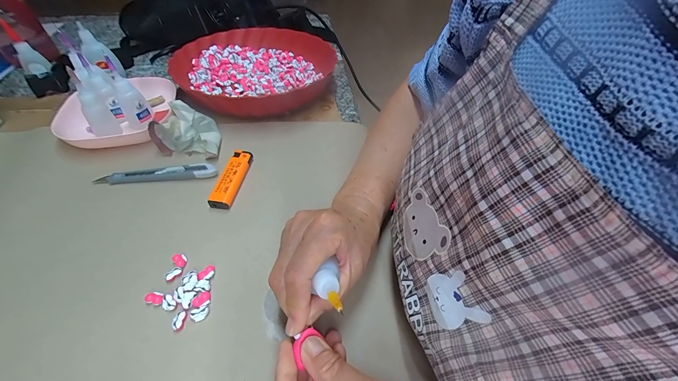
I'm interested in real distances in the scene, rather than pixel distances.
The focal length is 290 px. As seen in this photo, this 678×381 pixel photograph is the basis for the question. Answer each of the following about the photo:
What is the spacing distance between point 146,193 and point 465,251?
33.8 cm

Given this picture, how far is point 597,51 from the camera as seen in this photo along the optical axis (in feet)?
0.446

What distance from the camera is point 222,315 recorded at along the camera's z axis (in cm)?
24.5

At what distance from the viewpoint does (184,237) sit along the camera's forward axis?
30.2 centimetres

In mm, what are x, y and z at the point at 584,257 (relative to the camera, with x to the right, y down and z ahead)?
(102, 28, 119)

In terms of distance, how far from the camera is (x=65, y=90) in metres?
0.466

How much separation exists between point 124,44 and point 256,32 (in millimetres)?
241

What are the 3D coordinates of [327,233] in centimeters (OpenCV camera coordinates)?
(-0.8, 3.1, 20.5)

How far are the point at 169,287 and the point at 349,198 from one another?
18.1 cm

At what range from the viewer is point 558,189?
127 millimetres

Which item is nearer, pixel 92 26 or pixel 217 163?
pixel 217 163

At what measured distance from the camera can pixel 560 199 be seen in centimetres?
12.7

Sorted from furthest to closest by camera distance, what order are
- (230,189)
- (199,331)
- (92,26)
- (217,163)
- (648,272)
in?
(92,26) → (217,163) → (230,189) → (199,331) → (648,272)

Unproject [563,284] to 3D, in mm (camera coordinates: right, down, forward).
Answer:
(97, 41, 124)

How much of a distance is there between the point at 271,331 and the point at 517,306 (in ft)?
0.603

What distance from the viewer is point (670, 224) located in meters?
0.111

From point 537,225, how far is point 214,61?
51.9cm

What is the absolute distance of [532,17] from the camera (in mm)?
169

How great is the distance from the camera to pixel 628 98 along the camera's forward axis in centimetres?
12.2

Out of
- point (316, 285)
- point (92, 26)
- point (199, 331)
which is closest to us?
point (316, 285)

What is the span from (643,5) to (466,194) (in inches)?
4.20

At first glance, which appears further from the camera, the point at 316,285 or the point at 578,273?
the point at 316,285
